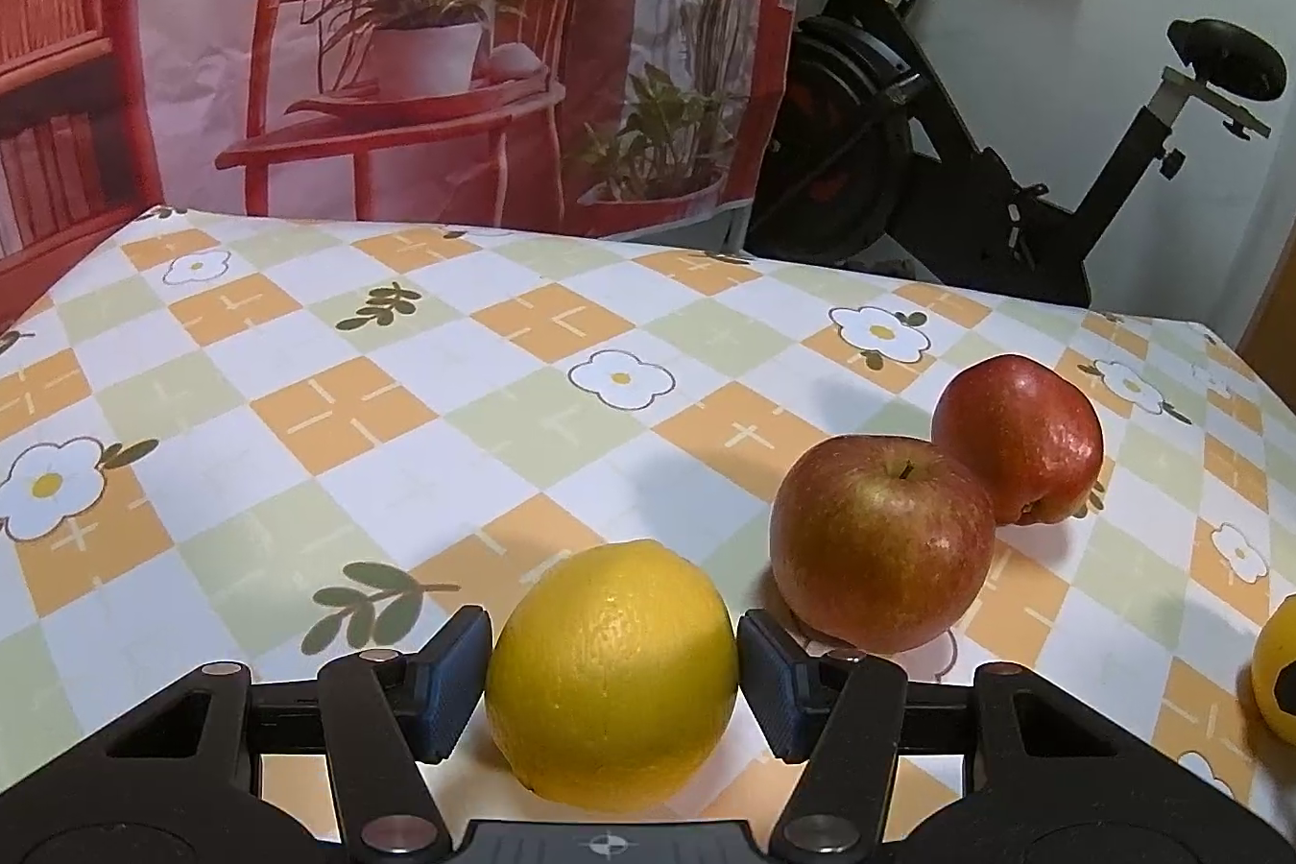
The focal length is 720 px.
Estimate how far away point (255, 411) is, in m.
0.26
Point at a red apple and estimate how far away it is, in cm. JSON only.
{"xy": [881, 544], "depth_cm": 17.3}
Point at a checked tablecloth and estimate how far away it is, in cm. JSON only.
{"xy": [318, 420], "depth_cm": 25.9}
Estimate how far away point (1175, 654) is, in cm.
20.7
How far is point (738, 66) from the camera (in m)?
1.05
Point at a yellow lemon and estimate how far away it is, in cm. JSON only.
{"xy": [612, 674], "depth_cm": 12.4}
